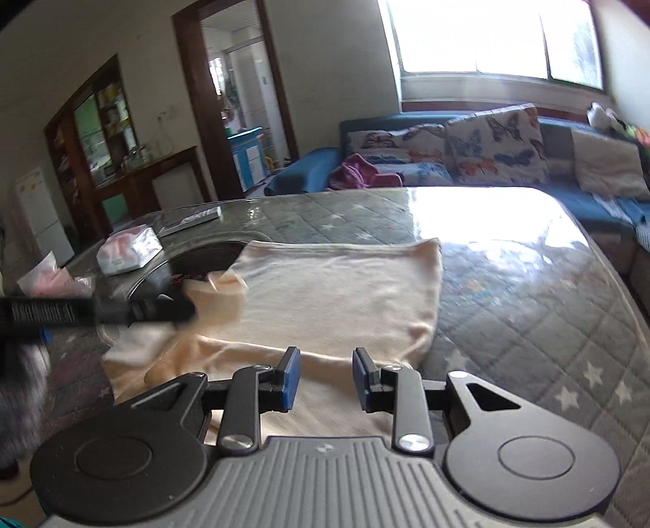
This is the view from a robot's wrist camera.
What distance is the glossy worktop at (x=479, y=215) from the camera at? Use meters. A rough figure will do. Around 0.43 meters
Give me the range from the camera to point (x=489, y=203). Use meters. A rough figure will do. Around 0.46 meters
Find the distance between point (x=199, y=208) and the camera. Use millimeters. Around 764 millimeters
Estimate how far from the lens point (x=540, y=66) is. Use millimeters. Around 1604 millimeters
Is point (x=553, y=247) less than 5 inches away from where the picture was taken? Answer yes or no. No
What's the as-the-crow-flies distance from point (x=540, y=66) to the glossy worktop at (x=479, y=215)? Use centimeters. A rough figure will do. Around 267 centimeters
